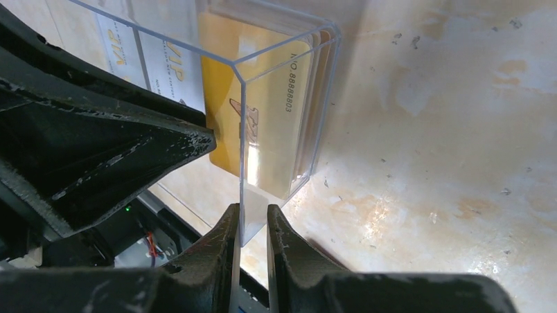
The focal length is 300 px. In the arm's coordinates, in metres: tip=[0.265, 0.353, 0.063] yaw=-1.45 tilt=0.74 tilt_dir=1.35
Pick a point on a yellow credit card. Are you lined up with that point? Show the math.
Yellow credit card: pixel (276, 88)
Spot straight below the gripper: (281, 188)
Gap right in the image ≈ -0.001 m
Gap up in the image ≈ 0.058 m
Image right, in the arm's axes = (cos(yaw), sin(yaw)) = (cos(-1.45), sin(-1.45)) = (0.121, -0.993)
Image up, in the arm's axes = (-sin(yaw), cos(yaw)) = (0.993, 0.121)
Move = gap right * image right + gap up * image up = -0.001 * (0.121, -0.993) + 0.058 * (0.993, 0.121) = (0.057, 0.008) m
Target = tip + move = (0.265, 0.353) + (0.057, 0.008) = (0.322, 0.361) m
Length of the move = sqrt(0.057^2 + 0.008^2) = 0.058 m
Lined up (within 0.02 m)? 0.058 >= 0.02, so no
